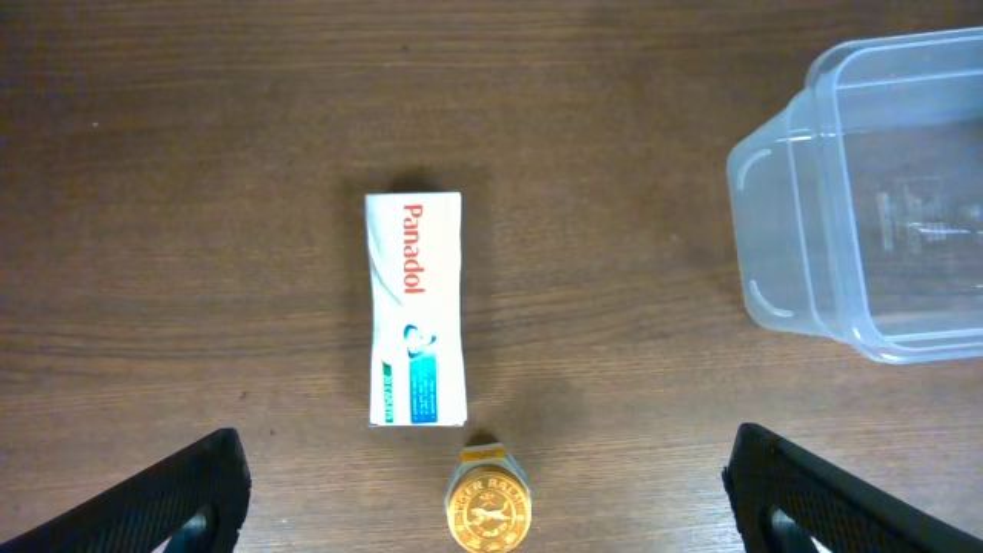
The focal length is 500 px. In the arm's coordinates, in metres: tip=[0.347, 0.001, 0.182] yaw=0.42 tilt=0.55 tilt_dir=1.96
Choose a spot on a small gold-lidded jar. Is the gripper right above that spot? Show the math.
Small gold-lidded jar: at (489, 496)
Going straight down, the gripper lands at: (484, 368)
Gap right in the picture: about 0.002 m
Gap up in the picture: about -0.056 m
Picture right, in the arm's axes = (cos(yaw), sin(yaw)) = (cos(0.42), sin(0.42)) = (0.913, 0.408)
Picture up, in the arm's axes = (-sin(yaw), cos(yaw)) = (-0.408, 0.913)
Move = gap right * picture right + gap up * picture up = 0.002 * (0.913, 0.408) + (-0.056) * (-0.408, 0.913) = (0.025, -0.050) m
Goal = tip + move = (0.347, 0.001) + (0.025, -0.050) = (0.372, -0.049) m
Distance to move = sqrt(0.025^2 + (-0.050)^2) = 0.056 m
Lined up (within 0.02 m)? 0.056 >= 0.02, so no
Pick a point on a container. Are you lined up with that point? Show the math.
Container: at (896, 251)
Going straight down, the gripper lands at: (484, 368)
Gap right in the picture: about 0.248 m
Gap up in the picture: about 0.070 m
Picture right, in the arm's axes = (cos(yaw), sin(yaw)) = (cos(0.42), sin(0.42)) = (0.913, 0.408)
Picture up, in the arm's axes = (-sin(yaw), cos(yaw)) = (-0.408, 0.913)
Move = gap right * picture right + gap up * picture up = 0.248 * (0.913, 0.408) + 0.070 * (-0.408, 0.913) = (0.198, 0.165) m
Goal = tip + move = (0.347, 0.001) + (0.198, 0.165) = (0.545, 0.166) m
Distance to move = sqrt(0.198^2 + 0.165^2) = 0.258 m
Lined up (within 0.02 m)? 0.258 >= 0.02, so no
